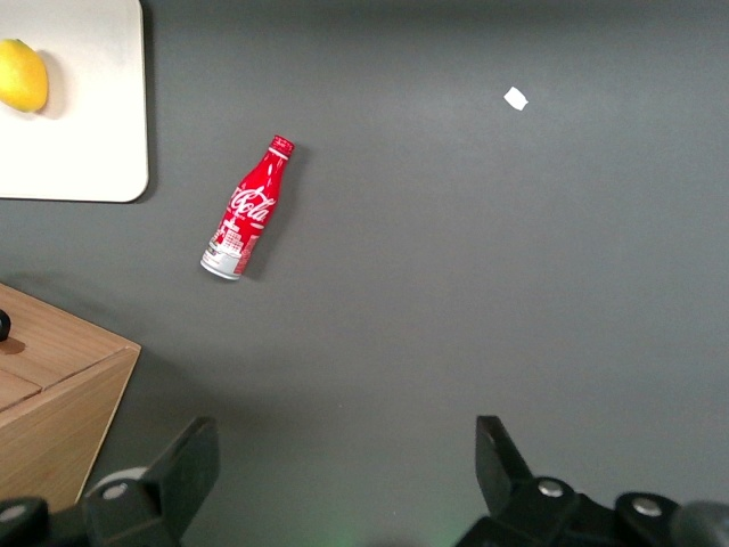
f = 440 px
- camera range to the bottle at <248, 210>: 0.533 meters
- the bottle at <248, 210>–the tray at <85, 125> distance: 0.250 meters
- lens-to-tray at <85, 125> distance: 0.562 meters
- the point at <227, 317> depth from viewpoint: 0.599 meters
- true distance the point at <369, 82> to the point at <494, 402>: 0.467 meters
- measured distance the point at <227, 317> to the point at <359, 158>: 0.278 meters
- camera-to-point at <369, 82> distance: 0.563 meters
